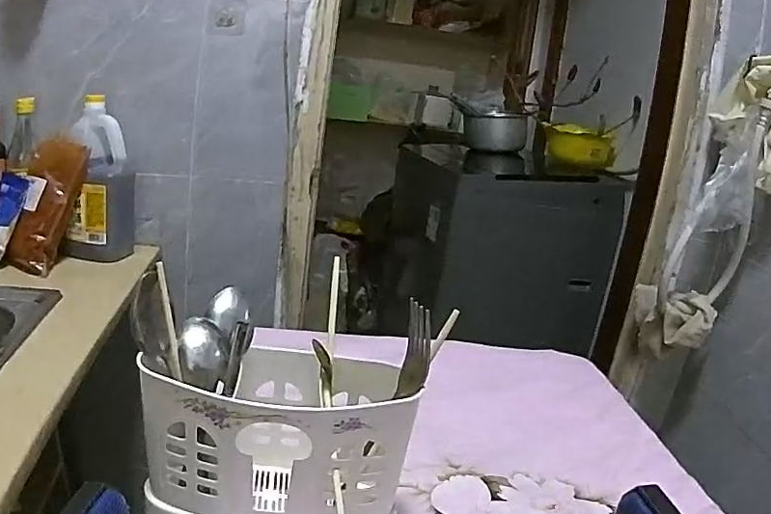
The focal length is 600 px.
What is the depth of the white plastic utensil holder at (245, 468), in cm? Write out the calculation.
Actual span ≈ 17.2 cm
Edge pixels: (145, 434), (402, 458)
Apparent span = √((402 - 145)² + (458 - 434)²) = 258 px
Distance from the camera = focal length · actual span / apparent span = 600 · 17.2 / 258 = 40.0 cm
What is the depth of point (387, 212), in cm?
186.8
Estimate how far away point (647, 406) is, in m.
1.203
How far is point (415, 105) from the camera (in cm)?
211.2
